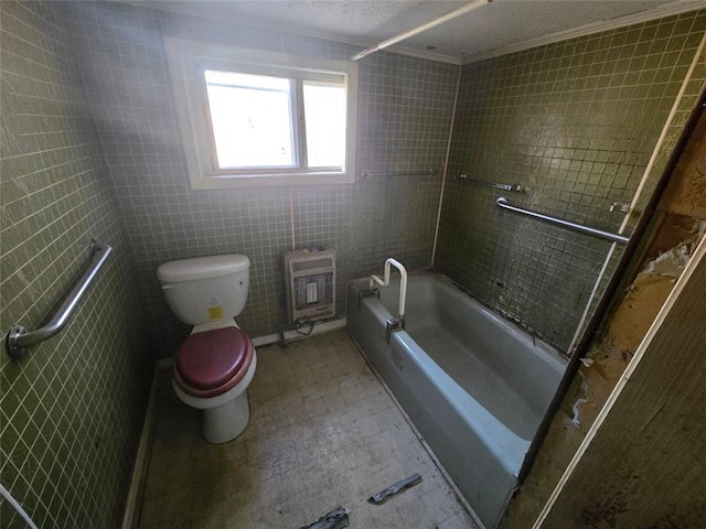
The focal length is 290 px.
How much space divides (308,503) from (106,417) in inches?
35.6

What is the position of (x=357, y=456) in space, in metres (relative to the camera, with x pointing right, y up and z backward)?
(0.03, -0.98, -1.47)

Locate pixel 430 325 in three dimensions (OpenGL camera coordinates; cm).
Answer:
(63, -50, -234)

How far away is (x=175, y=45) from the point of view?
4.59 ft

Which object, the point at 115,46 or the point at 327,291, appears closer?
the point at 115,46

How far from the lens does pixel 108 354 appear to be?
121 cm

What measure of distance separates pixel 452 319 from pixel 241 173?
182 cm

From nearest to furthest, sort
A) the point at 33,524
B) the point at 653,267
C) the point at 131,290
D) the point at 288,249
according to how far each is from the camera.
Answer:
the point at 653,267, the point at 33,524, the point at 131,290, the point at 288,249

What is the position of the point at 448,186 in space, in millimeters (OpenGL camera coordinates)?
(764, 623, -2314)

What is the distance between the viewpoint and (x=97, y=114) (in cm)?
137

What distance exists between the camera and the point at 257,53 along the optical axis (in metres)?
1.55

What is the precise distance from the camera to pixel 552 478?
73 cm

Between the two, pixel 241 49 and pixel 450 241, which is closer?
pixel 241 49

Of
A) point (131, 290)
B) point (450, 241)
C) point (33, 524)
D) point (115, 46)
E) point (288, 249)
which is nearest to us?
point (33, 524)

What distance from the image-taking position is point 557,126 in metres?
1.55

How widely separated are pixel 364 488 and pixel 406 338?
74 centimetres

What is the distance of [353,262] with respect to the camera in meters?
2.28

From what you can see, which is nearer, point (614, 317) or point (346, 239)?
point (614, 317)

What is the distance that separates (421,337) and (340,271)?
32.0 inches

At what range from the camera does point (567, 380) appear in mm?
665

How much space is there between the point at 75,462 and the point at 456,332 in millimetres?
2119

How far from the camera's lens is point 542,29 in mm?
1432

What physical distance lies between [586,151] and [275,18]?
1.68 meters
